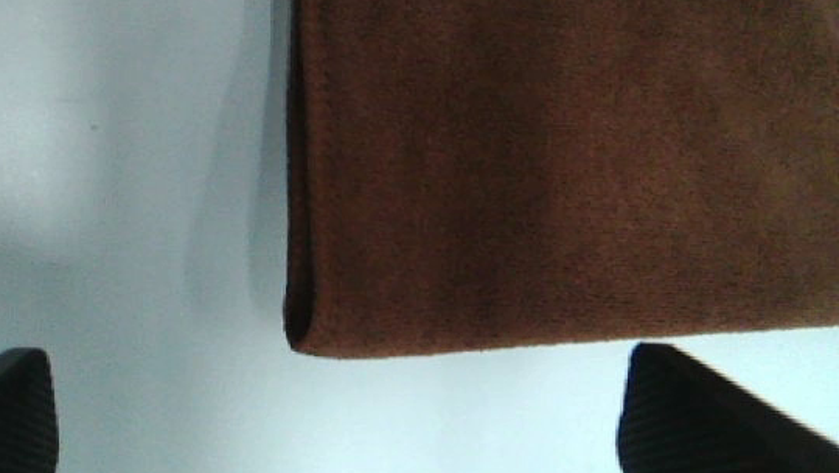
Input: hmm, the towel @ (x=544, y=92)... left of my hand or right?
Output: right
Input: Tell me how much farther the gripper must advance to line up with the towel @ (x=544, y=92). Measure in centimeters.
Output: 8.3 centimeters
